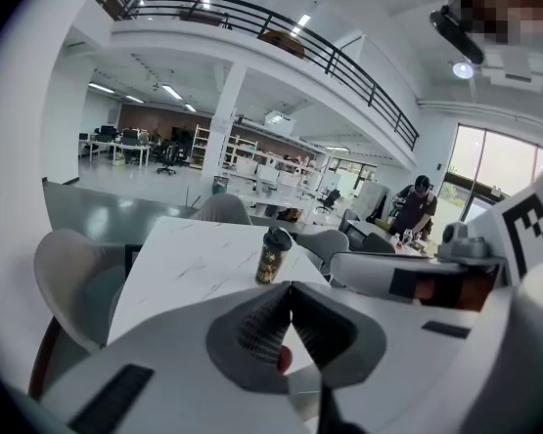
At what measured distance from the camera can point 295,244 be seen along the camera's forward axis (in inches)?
26.46

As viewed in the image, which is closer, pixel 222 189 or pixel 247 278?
pixel 247 278

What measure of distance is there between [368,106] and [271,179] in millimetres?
2493

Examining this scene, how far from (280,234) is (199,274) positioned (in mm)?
277

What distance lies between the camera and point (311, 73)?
1662 mm

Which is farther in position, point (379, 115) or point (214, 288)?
point (379, 115)

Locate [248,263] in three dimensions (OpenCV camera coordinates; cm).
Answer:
(-8.2, 16.1, 50.6)

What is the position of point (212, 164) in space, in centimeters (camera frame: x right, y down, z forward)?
(-85.6, -73.9, 200.6)

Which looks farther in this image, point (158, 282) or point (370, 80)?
point (370, 80)

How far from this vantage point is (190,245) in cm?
51.5

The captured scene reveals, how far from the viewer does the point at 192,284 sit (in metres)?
0.374

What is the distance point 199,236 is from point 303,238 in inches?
33.12

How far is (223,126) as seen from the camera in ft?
6.015

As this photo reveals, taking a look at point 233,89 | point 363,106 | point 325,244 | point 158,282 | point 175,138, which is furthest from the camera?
point 175,138

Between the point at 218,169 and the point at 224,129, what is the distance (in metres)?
0.603

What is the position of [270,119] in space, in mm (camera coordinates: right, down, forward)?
(-47, -1593, 2143)

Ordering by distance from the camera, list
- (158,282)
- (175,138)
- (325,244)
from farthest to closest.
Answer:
(175,138) > (325,244) > (158,282)

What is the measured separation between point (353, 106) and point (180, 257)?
324.3 centimetres

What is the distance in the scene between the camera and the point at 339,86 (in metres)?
1.823

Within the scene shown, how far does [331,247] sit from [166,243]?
94.6 cm

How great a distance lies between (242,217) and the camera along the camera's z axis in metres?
0.951

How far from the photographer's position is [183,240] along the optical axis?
0.528m

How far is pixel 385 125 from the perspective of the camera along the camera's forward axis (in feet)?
7.728
